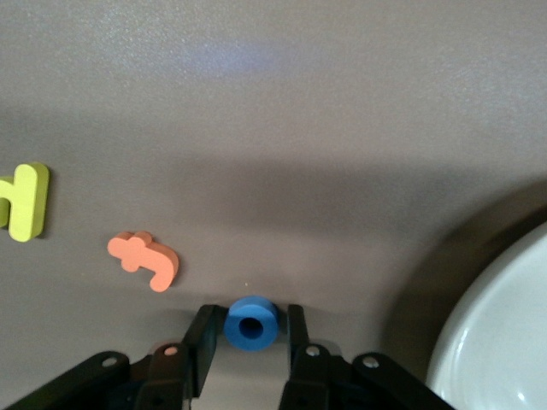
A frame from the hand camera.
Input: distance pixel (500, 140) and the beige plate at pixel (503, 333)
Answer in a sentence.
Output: Going straight from pixel (500, 140) to the beige plate at pixel (503, 333) covers 3.6 inches.
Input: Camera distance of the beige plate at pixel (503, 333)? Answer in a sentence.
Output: Along the camera's viewing axis, the beige plate at pixel (503, 333) is 6.1 inches out.
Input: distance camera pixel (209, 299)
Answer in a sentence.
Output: From the viewpoint of this photo, pixel (209, 299) is 6.0 inches away.
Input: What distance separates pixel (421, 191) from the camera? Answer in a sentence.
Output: The z-distance from the camera to pixel (421, 191) is 5.6 inches.
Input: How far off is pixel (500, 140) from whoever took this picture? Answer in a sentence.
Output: The camera's distance to pixel (500, 140) comes out to 5.4 inches.
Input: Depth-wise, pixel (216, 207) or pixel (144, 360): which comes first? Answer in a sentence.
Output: Comparing pixel (216, 207) with pixel (144, 360), the nearer to the camera is pixel (144, 360).
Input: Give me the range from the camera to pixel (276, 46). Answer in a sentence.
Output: Pixel (276, 46) lies at roughly 5.0 inches from the camera.
